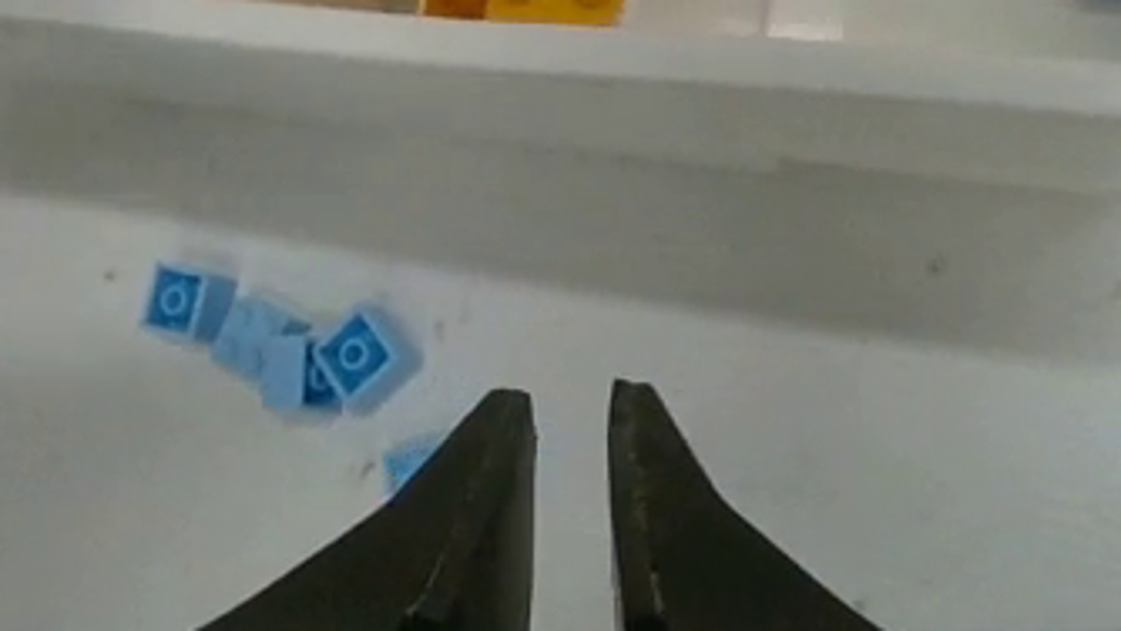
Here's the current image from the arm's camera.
For a person facing the camera, which one is on their right, the tiny light blue brick at x=189, y=303 or the small light blue lego at x=367, y=357?
Answer:
The tiny light blue brick
Going straight to the tiny light blue brick at x=189, y=303 from the small light blue lego at x=367, y=357, does the wrist move toward the image's right or left side?
Answer:
Left
